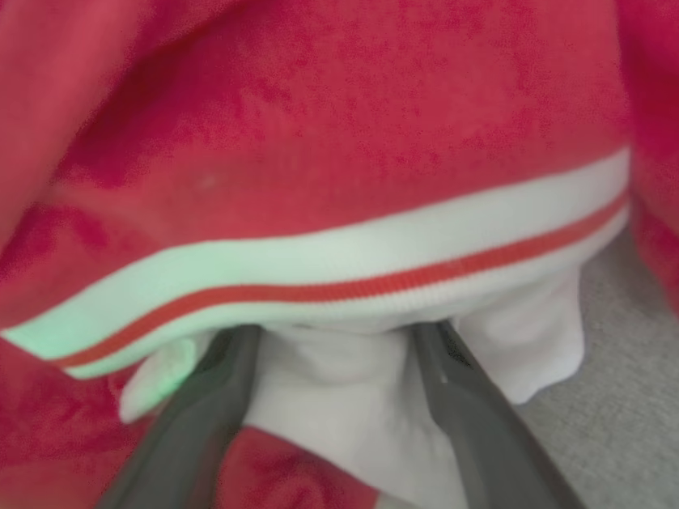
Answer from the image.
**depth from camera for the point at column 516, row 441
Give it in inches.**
2.4

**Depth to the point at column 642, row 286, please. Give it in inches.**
3.8

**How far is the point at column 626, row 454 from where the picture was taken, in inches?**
3.5

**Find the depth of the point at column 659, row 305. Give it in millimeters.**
96

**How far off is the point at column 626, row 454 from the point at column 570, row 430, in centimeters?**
1.5

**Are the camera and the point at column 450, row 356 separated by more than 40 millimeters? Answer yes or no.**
Yes

